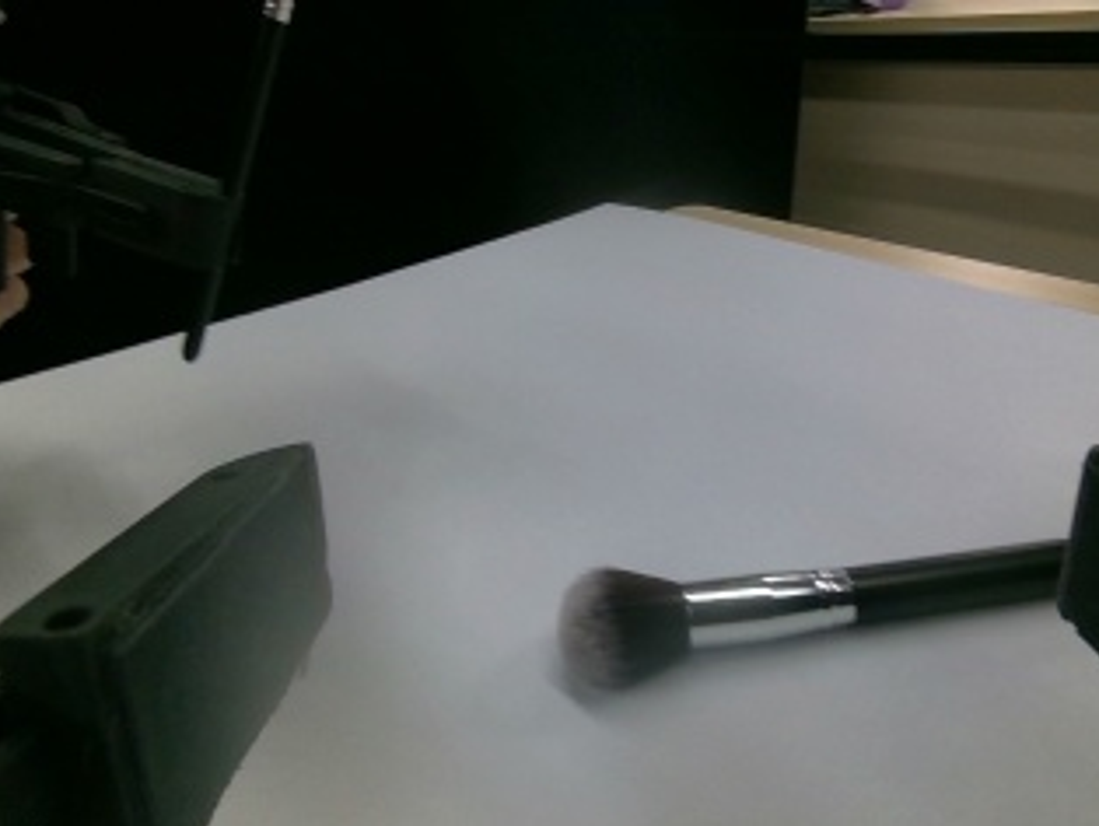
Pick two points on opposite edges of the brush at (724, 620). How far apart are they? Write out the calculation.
Actual size ≈ 13.4 cm
Opposite edges: (560, 631), (1004, 603)
Size in the image = √((1004 − 560)² + (631 − 603)²) = 445 px
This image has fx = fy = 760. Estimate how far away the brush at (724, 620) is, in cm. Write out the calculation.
Distance = focal length × actual size / size in the image = 760 × 13.4 / 445 = 22.9 cm
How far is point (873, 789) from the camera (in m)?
0.19
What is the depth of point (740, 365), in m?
0.39
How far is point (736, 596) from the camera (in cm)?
22.4
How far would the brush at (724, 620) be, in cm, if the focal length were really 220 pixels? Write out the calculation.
Distance = focal length × actual size / size in the image = 220 × 13.4 / 445 = 6.6 cm
